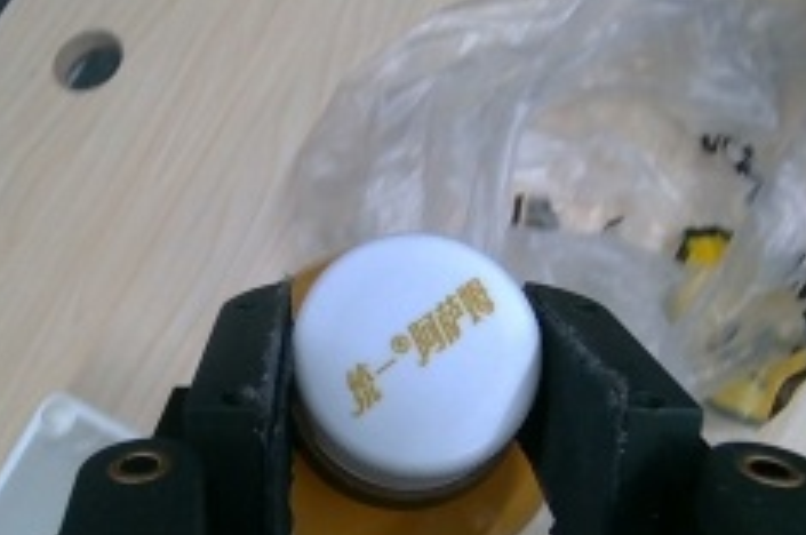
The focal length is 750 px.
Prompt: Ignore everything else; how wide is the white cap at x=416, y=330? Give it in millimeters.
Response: about 29mm

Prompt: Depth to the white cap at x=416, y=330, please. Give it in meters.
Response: about 0.091m

